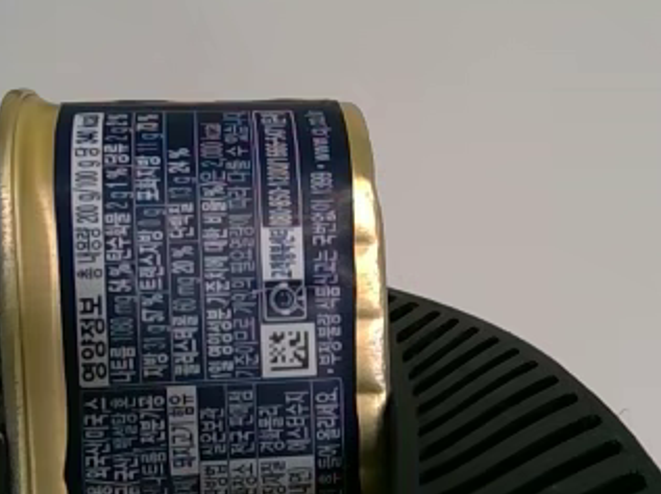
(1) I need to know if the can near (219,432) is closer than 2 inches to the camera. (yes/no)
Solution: No.
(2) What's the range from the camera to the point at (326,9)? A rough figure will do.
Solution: Approximately 20 inches.
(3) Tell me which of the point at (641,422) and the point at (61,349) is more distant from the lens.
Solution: The point at (641,422).
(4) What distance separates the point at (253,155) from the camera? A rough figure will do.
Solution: Approximately 4 inches.
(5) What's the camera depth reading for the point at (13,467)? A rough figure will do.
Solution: Approximately 4 inches.
